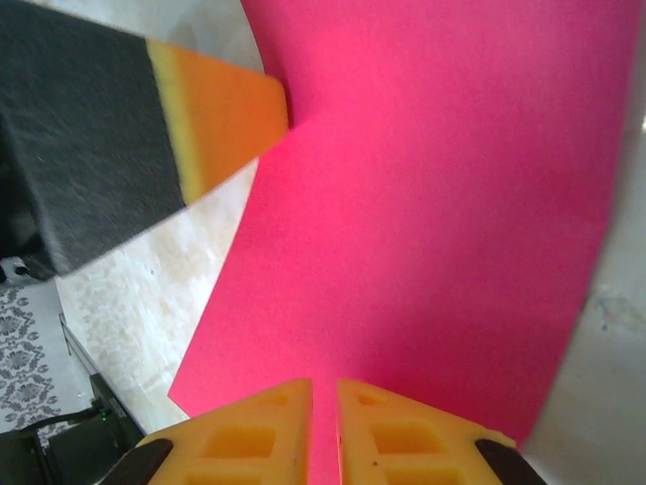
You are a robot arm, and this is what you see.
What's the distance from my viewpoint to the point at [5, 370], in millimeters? 594 mm or so.
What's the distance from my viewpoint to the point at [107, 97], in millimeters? 68 mm or so.
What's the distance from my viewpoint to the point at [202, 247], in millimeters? 174 mm or so.
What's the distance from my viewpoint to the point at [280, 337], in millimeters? 140 mm or so.
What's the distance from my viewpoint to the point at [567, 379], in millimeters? 73 mm or so.
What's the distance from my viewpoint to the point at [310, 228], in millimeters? 117 mm or so.
